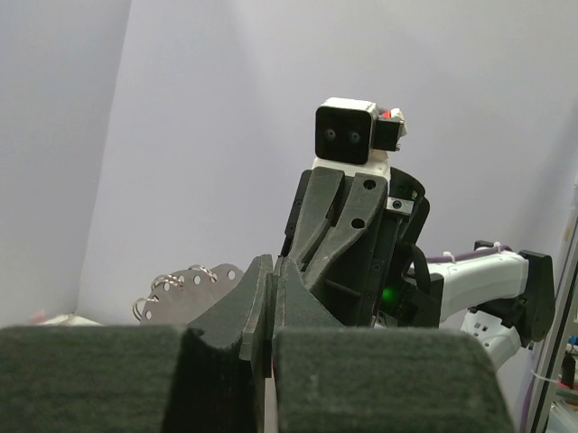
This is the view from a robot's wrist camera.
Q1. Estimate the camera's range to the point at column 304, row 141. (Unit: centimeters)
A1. 74.9 cm

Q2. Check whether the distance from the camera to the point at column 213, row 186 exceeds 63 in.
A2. no

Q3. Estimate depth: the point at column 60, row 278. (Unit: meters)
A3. 0.839 m

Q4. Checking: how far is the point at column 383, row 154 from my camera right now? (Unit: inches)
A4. 10.1 in

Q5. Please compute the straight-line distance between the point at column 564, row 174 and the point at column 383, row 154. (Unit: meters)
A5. 0.569 m

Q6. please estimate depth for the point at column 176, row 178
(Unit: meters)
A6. 0.829 m

